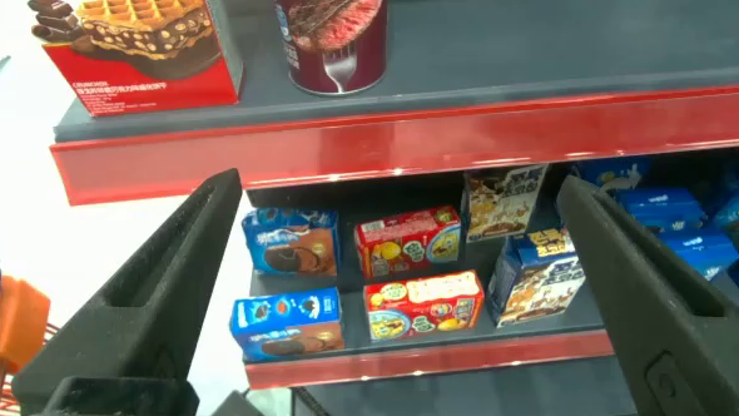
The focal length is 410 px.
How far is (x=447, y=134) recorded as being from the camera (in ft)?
0.76

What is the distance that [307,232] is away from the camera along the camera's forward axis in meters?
0.52

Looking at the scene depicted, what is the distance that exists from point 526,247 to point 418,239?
0.451 ft

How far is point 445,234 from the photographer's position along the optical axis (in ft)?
1.75

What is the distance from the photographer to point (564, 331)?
513mm

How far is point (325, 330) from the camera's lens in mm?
453

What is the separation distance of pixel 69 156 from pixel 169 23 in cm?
9.4

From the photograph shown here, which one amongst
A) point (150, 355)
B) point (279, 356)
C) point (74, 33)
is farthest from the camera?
point (279, 356)

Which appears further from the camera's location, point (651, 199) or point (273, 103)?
point (651, 199)

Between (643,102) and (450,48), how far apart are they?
11.7 cm

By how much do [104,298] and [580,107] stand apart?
240 millimetres

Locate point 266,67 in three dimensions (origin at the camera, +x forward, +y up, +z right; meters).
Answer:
(0.257, 0.088, -0.065)

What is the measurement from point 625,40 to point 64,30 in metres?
0.33

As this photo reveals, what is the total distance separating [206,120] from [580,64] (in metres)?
0.23

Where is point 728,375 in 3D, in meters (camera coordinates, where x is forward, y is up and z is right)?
(0.069, -0.028, 0.061)

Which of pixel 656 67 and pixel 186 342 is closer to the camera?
pixel 186 342

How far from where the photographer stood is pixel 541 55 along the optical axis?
0.867 feet

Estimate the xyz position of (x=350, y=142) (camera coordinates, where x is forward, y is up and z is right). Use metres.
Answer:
(0.231, 0.036, -0.011)

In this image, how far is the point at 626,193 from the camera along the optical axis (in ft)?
1.76

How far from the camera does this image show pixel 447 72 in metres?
0.25

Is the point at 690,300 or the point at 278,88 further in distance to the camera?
the point at 278,88

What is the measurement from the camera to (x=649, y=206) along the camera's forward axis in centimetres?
51.4

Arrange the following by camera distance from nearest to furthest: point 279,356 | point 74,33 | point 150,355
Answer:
point 150,355 → point 74,33 → point 279,356
